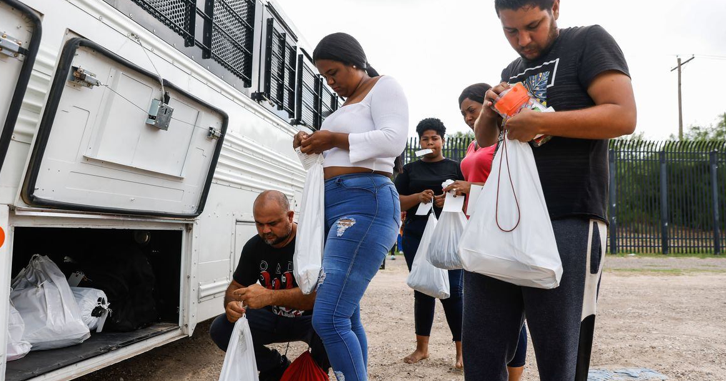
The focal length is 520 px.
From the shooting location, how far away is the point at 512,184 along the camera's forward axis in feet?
4.96

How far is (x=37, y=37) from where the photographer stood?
1.75 m

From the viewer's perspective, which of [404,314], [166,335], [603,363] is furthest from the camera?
[404,314]

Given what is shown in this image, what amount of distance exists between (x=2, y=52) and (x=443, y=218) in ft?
7.09

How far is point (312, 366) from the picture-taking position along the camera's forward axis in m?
2.39

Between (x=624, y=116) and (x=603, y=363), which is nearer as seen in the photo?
(x=624, y=116)

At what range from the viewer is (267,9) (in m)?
3.92

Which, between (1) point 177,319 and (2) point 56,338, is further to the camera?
(1) point 177,319

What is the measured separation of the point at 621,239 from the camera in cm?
1313

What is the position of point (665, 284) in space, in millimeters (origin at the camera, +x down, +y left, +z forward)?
(1408, -4531, 7742)

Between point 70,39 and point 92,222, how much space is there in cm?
79

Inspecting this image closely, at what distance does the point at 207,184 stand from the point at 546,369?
7.09 feet

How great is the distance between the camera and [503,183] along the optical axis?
1537mm

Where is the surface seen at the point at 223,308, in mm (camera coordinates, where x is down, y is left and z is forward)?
(781, 920, 3428)

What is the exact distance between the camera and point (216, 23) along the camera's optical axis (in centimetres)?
307

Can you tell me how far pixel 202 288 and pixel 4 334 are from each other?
1.34m

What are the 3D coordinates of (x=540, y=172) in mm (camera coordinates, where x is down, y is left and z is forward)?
(-55, -533, 1552)

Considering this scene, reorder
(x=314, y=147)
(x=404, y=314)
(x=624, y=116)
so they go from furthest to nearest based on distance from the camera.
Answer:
(x=404, y=314), (x=314, y=147), (x=624, y=116)

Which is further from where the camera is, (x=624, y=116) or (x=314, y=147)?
(x=314, y=147)

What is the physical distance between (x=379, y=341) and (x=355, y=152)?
2692mm

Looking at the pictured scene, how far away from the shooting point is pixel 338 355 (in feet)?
6.70

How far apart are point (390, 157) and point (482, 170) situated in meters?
1.00

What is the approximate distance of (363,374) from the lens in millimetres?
2078
